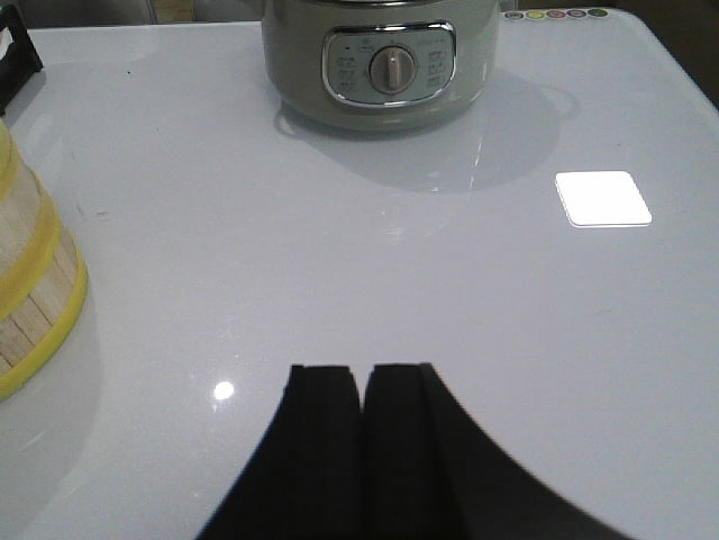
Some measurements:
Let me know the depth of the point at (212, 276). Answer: 44.4 cm
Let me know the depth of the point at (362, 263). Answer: 44.4 cm
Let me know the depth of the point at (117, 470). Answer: 33.7 cm
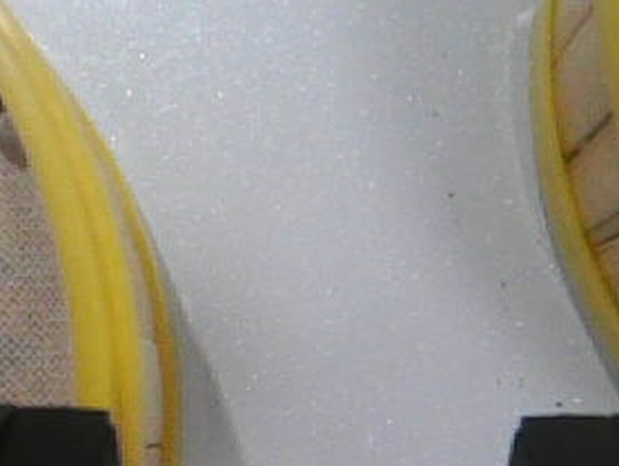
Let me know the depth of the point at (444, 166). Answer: 22.0 cm
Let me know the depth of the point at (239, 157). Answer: 22.0 cm
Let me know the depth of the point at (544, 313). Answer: 21.5 cm
